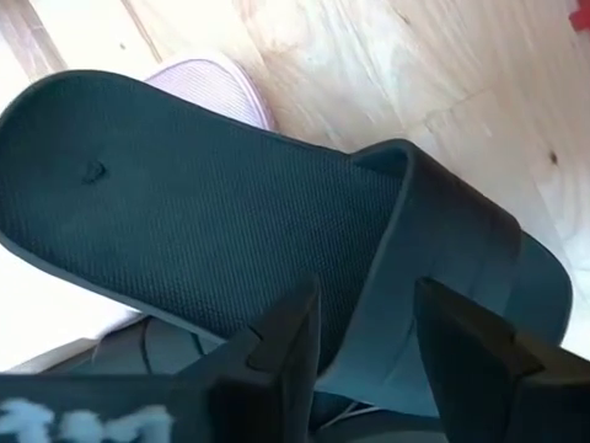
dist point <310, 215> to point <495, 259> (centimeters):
7.0
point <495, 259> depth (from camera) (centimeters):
13.8
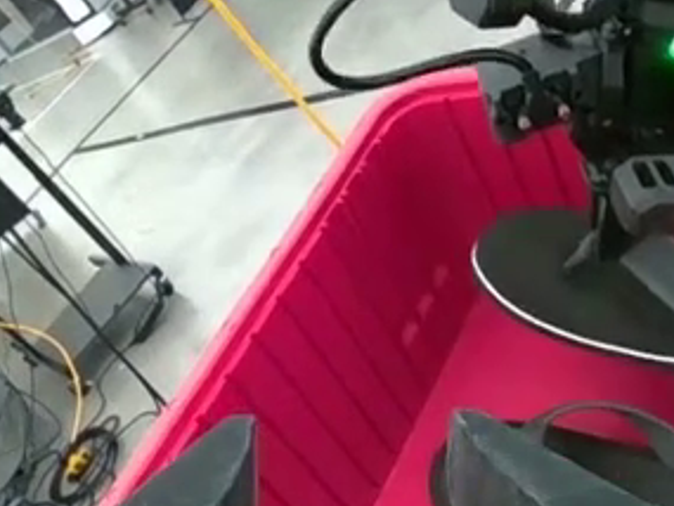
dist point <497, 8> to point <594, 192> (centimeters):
12.6
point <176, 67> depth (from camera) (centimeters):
501.6
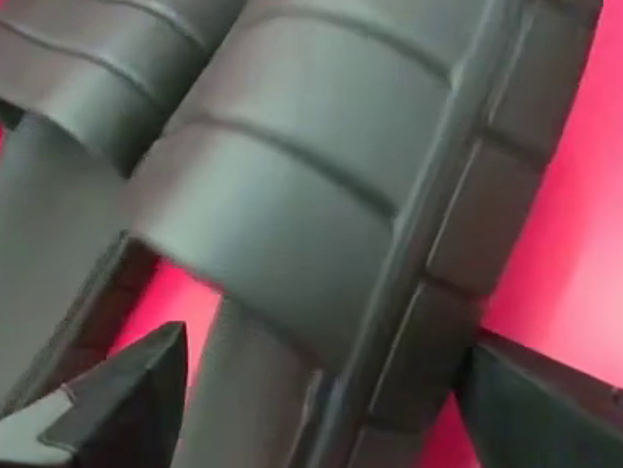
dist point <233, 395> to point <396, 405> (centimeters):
3.0
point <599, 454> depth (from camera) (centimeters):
6.6
